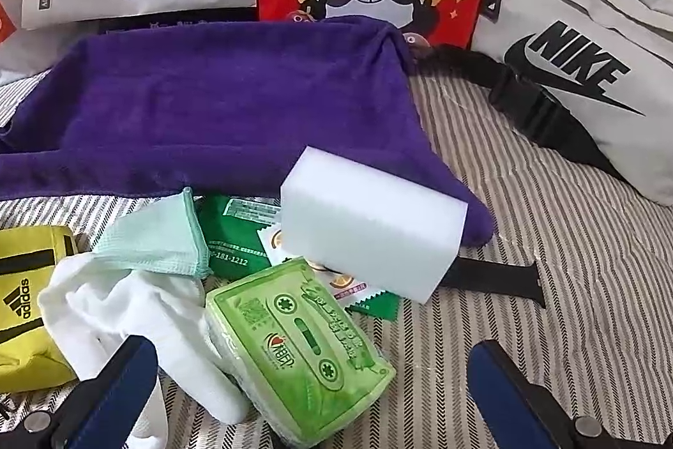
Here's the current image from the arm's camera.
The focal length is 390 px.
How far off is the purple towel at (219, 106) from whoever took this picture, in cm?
30.7 cm.
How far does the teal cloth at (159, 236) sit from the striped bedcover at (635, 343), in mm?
298 mm.
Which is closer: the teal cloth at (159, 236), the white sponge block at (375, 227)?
The white sponge block.
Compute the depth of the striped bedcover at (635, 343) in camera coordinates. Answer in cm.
18.1 cm.
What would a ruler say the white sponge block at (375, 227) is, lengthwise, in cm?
8.0 cm.
